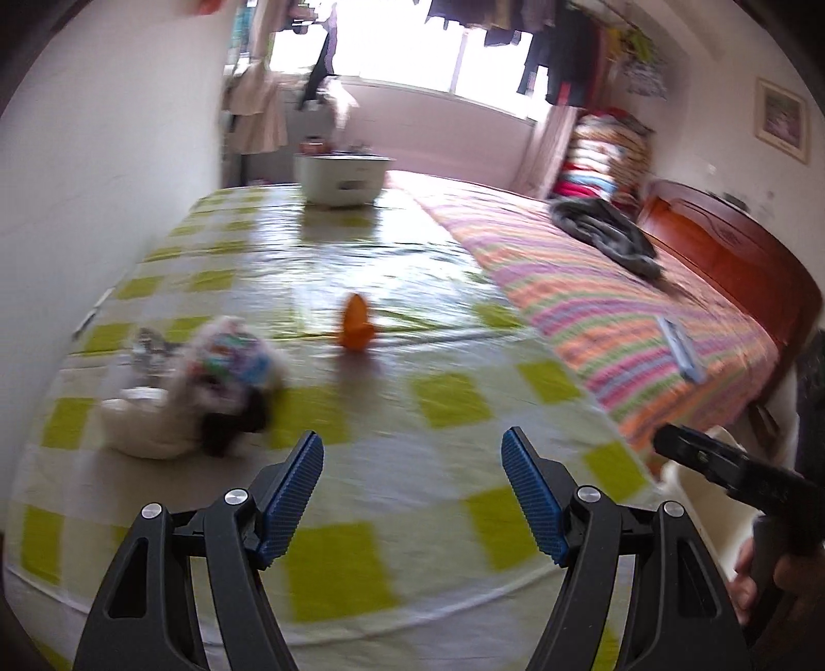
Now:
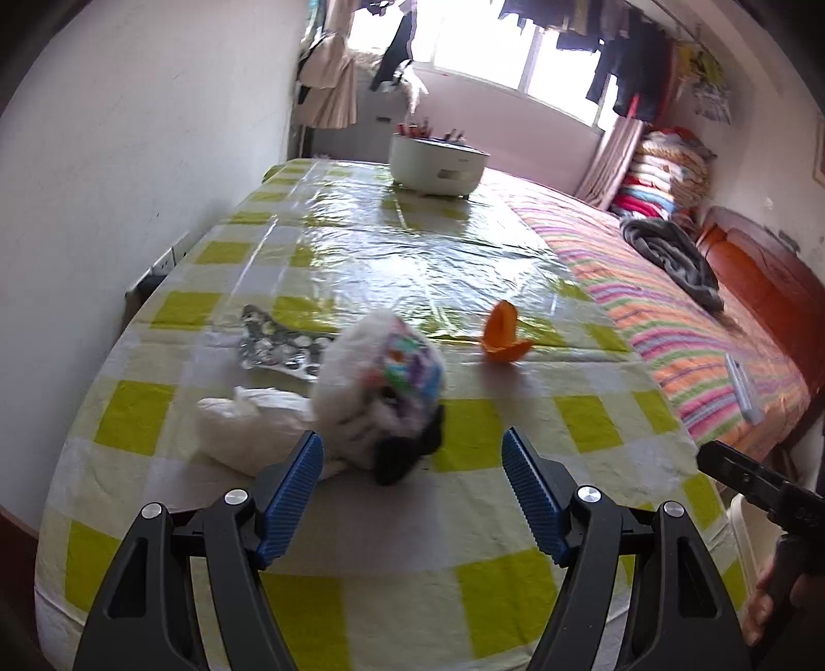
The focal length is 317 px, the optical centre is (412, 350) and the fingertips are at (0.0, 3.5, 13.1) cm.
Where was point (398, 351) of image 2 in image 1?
[223, 346]
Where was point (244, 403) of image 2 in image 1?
[123, 399]
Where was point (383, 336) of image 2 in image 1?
[211, 335]
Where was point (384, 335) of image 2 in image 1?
[211, 334]
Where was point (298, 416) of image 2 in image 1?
[153, 403]
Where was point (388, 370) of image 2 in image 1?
[208, 361]
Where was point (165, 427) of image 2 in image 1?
[86, 428]
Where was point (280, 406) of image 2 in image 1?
[141, 397]
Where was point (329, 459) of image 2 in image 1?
[180, 438]
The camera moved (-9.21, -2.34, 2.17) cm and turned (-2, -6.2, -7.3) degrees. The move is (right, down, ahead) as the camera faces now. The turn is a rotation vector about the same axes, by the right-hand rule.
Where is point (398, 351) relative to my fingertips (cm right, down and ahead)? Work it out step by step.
Same point in image 1: (223, 346)
Lens distortion: too large to triangulate
Depth by eye ≈ 16.7 cm
Right of the camera = (x - centre x) × depth / focal length = (398 - 412) × 16.7 / 317 = -0.7 cm
Down from the camera = (y - centre y) × depth / focal length = (351 - 350) × 16.7 / 317 = 0.1 cm
Offset = (right, down, depth) - fingertips = (-0.7, 0.1, 16.7) - (0.0, 3.5, 13.1) = (-0.7, -3.4, 3.6) cm
Between the fingers? no
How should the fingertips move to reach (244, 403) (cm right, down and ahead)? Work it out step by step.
Same point in image 1: (123, 399)
Lens distortion: too large to triangulate
Depth by eye ≈ 14.4 cm
Right of the camera ≈ -8.6 cm
Down from the camera ≈ 2.7 cm
Offset = (right, down, depth) - fingertips = (-8.6, 2.7, 14.4) - (0.0, 3.5, 13.1) = (-8.6, -0.8, 1.3) cm
Between the fingers? no
